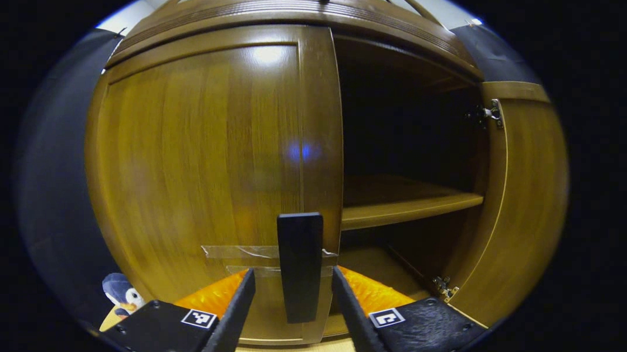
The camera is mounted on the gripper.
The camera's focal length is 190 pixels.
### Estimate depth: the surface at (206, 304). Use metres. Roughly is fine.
0.07m.

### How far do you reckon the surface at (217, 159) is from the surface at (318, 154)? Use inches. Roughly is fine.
3in.

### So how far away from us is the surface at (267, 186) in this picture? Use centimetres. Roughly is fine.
14cm.

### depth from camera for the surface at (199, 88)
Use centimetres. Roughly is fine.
11cm.

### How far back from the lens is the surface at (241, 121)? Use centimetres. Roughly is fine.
13cm.

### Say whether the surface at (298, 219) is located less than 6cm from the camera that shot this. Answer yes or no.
No.

